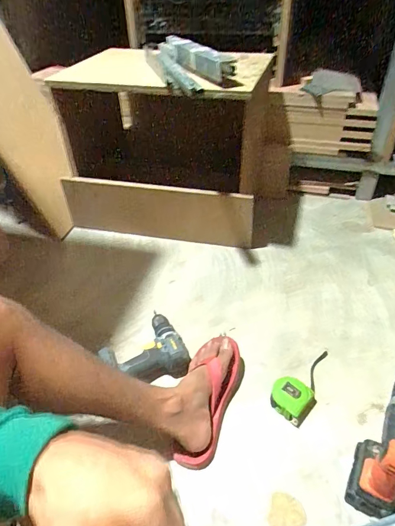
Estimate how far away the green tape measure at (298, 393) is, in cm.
77.1
